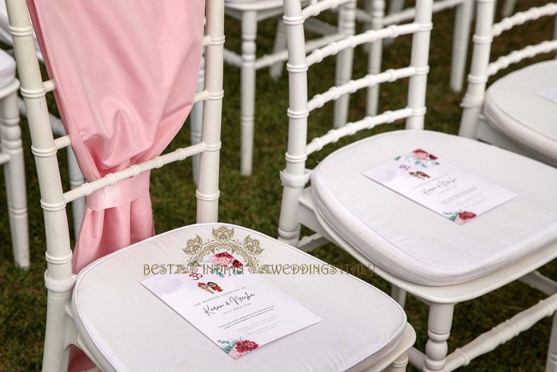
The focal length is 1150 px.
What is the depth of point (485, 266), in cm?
183.6
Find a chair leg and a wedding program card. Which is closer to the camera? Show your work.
Chair leg: at (248, 91), depth ~ 285.1 cm
Wedding program card: at (231, 308), depth ~ 174.6 cm
Depths: 174.6 < 285.1
Answer: wedding program card
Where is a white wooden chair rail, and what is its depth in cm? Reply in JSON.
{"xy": [137, 169], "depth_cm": 182.5}
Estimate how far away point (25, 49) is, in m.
1.629
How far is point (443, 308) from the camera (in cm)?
182.9
